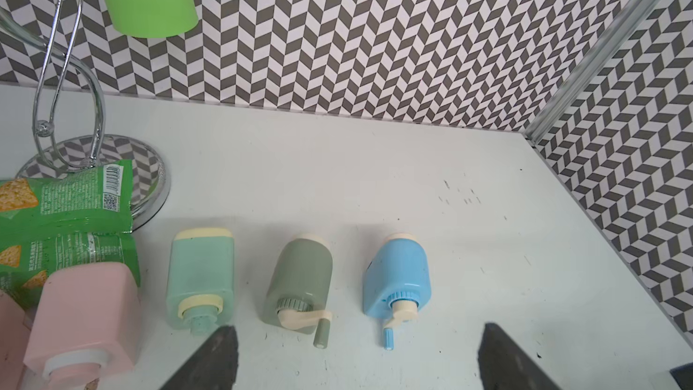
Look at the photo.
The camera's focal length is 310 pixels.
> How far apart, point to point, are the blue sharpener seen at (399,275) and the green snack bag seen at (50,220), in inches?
13.1
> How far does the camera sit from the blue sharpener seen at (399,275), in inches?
13.2
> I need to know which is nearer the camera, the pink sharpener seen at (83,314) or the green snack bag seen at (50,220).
pink sharpener
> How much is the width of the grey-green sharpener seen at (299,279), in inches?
2.1
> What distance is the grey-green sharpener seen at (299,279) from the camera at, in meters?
0.293
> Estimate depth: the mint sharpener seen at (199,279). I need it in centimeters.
27.1
